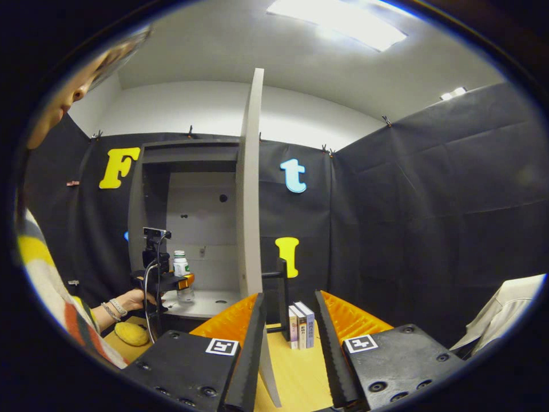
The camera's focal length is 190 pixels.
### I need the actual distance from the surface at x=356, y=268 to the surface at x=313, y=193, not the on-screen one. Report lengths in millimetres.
602 mm

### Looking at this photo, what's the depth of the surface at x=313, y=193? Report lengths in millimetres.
1179 mm

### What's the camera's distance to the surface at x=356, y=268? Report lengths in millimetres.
914 mm

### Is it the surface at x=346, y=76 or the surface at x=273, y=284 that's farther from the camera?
The surface at x=346, y=76

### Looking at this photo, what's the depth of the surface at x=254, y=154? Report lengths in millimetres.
178 mm

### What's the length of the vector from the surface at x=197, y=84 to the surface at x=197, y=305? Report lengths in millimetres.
1886 mm

